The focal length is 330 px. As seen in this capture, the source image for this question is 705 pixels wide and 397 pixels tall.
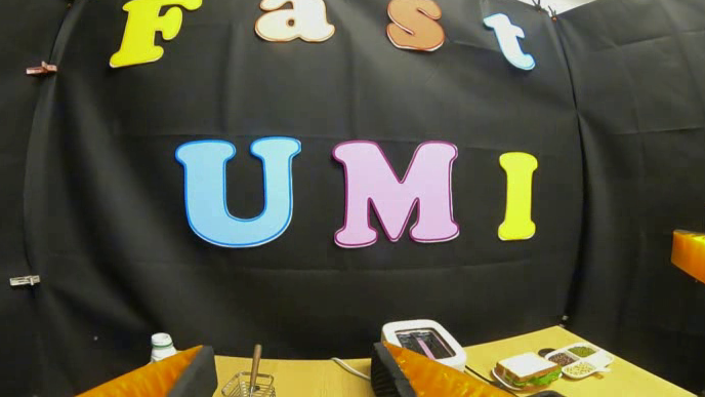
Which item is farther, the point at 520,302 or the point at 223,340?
the point at 520,302

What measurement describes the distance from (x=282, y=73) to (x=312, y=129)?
203 mm

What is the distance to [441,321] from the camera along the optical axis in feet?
3.097

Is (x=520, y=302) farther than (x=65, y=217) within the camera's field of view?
Yes

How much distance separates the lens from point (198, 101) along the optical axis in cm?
80.0

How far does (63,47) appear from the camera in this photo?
2.188 ft

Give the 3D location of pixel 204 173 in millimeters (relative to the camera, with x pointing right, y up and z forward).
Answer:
(-386, 74, 808)

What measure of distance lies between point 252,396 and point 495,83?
46.00 inches

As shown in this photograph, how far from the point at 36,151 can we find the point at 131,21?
55.9cm

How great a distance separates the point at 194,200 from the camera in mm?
805

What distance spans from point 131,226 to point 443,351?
83.8cm

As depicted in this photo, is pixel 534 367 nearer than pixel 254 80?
Yes

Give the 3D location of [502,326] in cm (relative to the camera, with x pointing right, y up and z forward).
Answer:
(53.8, -49.3, 98.7)

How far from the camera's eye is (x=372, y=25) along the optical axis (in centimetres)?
89.7

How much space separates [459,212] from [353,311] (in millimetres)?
444

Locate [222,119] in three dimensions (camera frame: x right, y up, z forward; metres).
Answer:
(-0.341, 0.242, 0.817)

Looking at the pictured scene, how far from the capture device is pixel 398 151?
91.2 cm

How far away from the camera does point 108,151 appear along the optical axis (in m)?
0.743

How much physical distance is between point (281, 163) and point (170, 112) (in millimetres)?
355

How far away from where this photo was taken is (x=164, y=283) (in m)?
0.781

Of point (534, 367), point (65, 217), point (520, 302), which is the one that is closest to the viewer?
point (534, 367)

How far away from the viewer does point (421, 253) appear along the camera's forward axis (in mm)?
928

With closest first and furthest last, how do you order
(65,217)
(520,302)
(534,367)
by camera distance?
(534,367)
(65,217)
(520,302)
